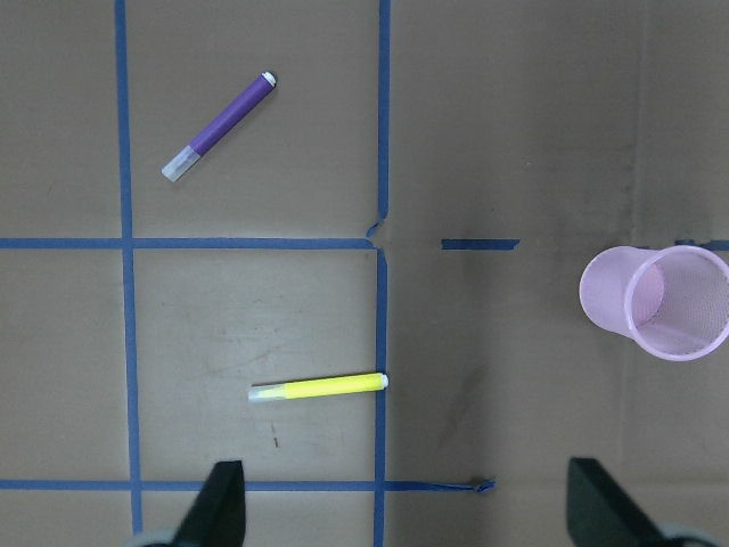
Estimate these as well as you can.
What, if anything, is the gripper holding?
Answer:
The gripper isn't holding anything; its dark fingers are apart and empty.
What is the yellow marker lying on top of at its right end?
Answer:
A strip of blue tape
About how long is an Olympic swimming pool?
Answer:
50 metres
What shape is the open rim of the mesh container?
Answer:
Round
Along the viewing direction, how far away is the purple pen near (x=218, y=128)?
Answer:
479 millimetres
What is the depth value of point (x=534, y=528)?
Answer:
527 millimetres
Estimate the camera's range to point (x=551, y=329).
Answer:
508 millimetres
